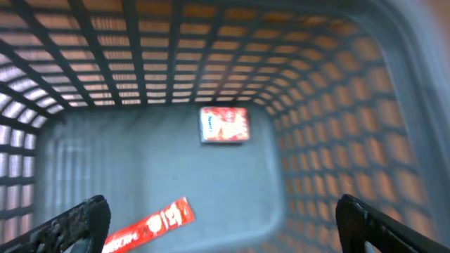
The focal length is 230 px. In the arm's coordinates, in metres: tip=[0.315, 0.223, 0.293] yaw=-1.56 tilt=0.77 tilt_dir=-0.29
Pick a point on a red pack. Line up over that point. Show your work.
Red pack: at (176, 215)
Going straight down, the gripper lands at: (174, 194)
Offset right in the picture ≈ 0.004 m
Offset up in the picture ≈ -0.029 m
Picture right, in the arm's axes = (cos(yaw), sin(yaw)) = (cos(-1.56), sin(-1.56)) = (0.011, -1.000)
Picture up, in the arm's axes = (-sin(yaw), cos(yaw)) = (1.000, 0.011)
Move = offset right × picture right + offset up × picture up = 0.004 × (0.011, -1.000) + (-0.029) × (1.000, 0.011) = (-0.029, -0.004) m
Goal = tip + move = (0.315, 0.223) + (-0.029, -0.004) = (0.286, 0.219) m
Length of the move = √((-0.029)² + (-0.004)²) = 0.029 m
Lined up before the move (within 0.02 m)? 0.029 ≥ 0.02, so no
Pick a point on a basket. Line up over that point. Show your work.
Basket: at (100, 134)
Going straight down, the gripper lands at: (174, 194)
Offset right in the picture ≈ -0.114 m
Offset up in the picture ≈ 0.085 m
Picture right, in the arm's axes = (cos(yaw), sin(yaw)) = (cos(-1.56), sin(-1.56)) = (0.011, -1.000)
Picture up, in the arm's axes = (-sin(yaw), cos(yaw)) = (1.000, 0.011)
Move = offset right × picture right + offset up × picture up = -0.114 × (0.011, -1.000) + 0.085 × (1.000, 0.011) = (0.084, 0.115) m
Goal = tip + move = (0.315, 0.223) + (0.084, 0.115) = (0.399, 0.338) m
Length of the move = √(0.084² + 0.115²) = 0.142 m
Lined up before the move (within 0.02 m)? 0.142 ≥ 0.02, so no
